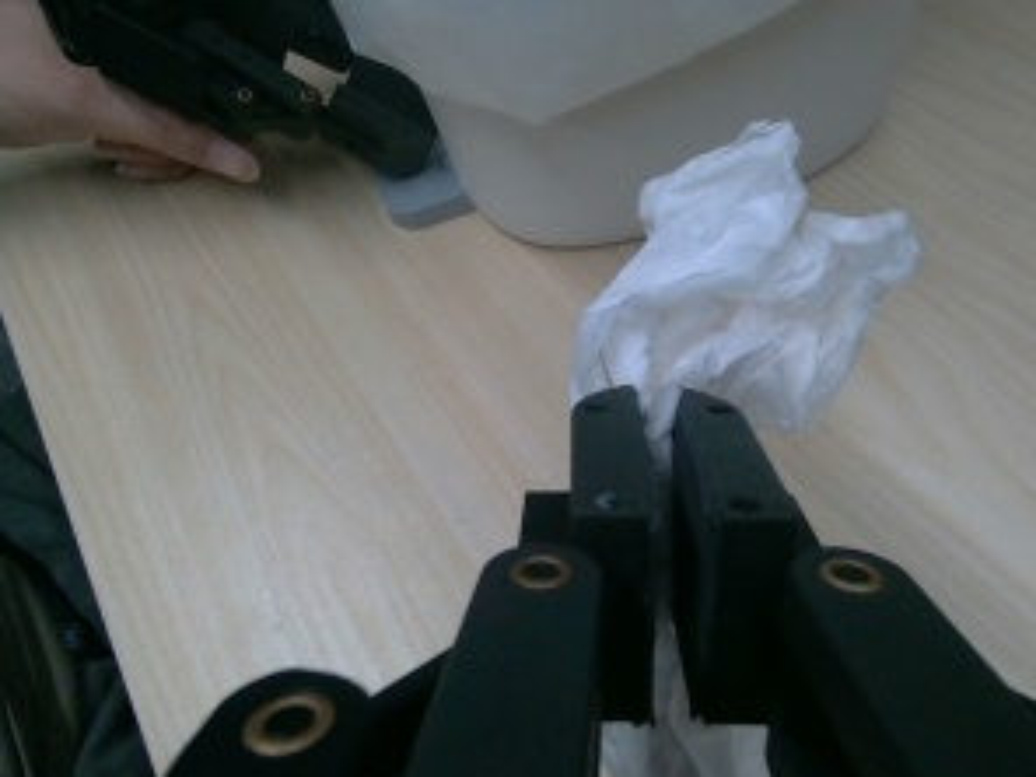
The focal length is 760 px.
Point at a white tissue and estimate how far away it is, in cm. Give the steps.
Position in the image: (729, 313)
Opposite edges: (648, 241), (847, 365)
Size in pixels = sqrt((847 - 648)^2 + (365 - 241)^2) = 234 px
Physical size ≈ 4.0 cm
Depth = focal length * physical size / size in pixels = 760 * 4.0 / 234 = 13.0 cm
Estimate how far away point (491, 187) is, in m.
0.269
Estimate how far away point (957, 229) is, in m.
0.272
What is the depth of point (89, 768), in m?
0.309
